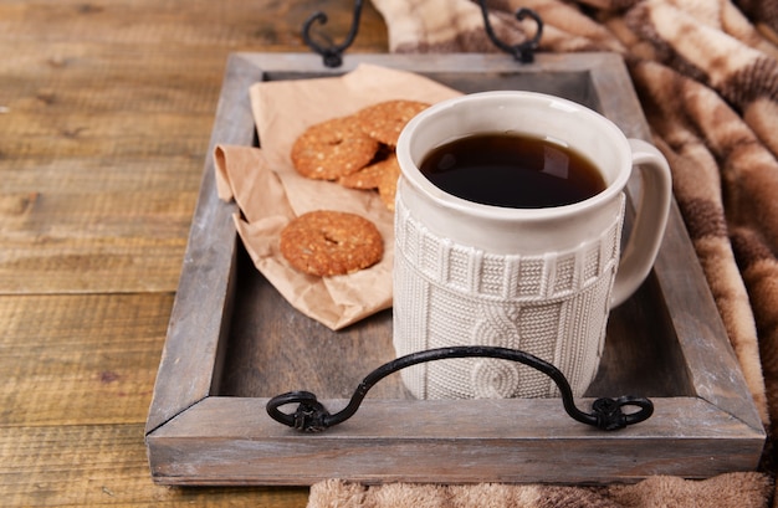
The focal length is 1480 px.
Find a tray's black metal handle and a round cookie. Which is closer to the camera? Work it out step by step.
Tray's black metal handle: at (326, 420), depth ≈ 60.6 cm
Round cookie: at (331, 242), depth ≈ 74.7 cm
Comparison: 60.6 < 74.7
Closer: tray's black metal handle
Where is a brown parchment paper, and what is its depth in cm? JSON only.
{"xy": [301, 194], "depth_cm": 78.9}
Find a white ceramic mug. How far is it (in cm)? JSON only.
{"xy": [518, 252], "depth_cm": 58.4}
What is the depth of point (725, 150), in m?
0.885
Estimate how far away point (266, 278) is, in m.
0.744
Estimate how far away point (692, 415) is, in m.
0.619
